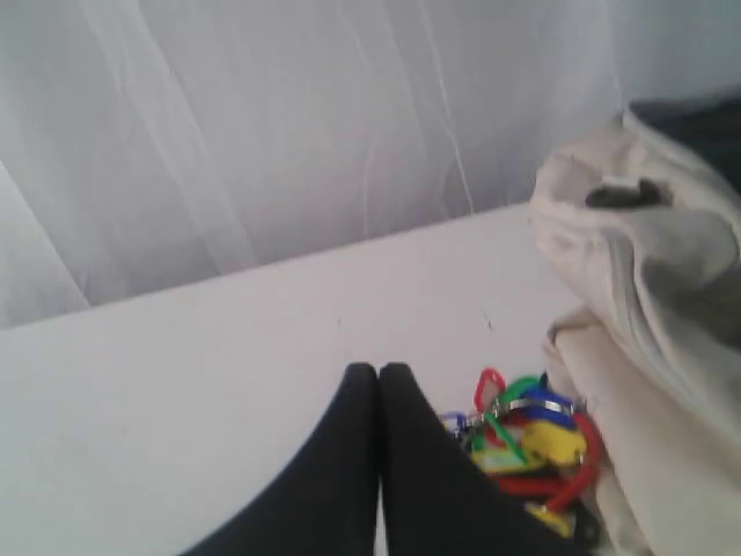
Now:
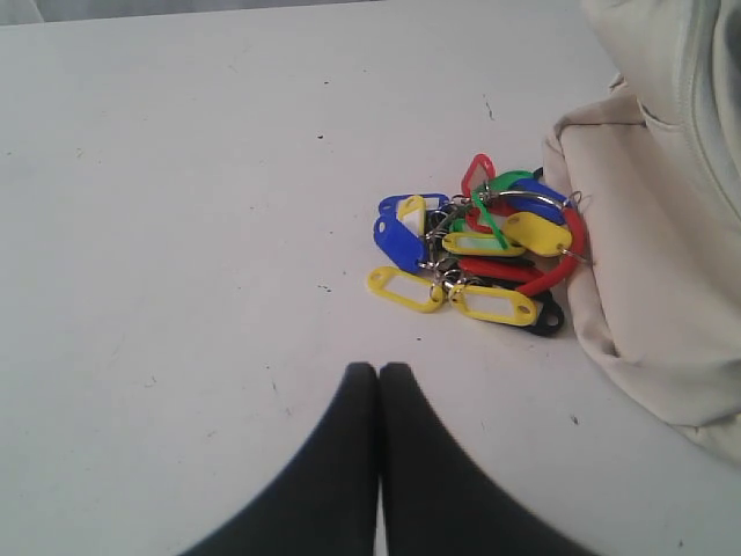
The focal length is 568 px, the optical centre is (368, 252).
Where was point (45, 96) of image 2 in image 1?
[97, 378]
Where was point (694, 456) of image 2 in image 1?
out of view
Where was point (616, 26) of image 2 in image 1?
[563, 266]
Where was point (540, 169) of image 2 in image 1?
[544, 375]
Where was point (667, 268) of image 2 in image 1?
[676, 462]
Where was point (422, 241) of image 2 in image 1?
hidden
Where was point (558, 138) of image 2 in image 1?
[553, 343]
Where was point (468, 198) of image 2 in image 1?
[483, 414]
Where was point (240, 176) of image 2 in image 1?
[276, 426]
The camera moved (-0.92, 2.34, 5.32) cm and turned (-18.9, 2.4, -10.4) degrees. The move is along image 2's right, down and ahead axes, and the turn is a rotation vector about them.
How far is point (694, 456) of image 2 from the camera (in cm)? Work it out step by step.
Match in image 1: out of view, so can't triangulate
Estimated depth ≈ 24.1 cm
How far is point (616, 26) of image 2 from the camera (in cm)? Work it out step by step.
Match in image 1: (563, 266)
Lens distortion: small
With the camera's turn undone = (563, 266) rotated by (18.9, -2.4, 10.4) degrees = (555, 110)
Shift in y = 110 − 26 = 84 px
Pixels from centre = 110 − 252 = -142 px
Depth = (focal length × move down − pixels from centre × move ahead) ÷ shift = (568 × 2.34 − (-142) × 5.32) ÷ 84 = (1329.12 − (-755.44)) ÷ 84 = 2084.56 ÷ 84 = 24.8 cm
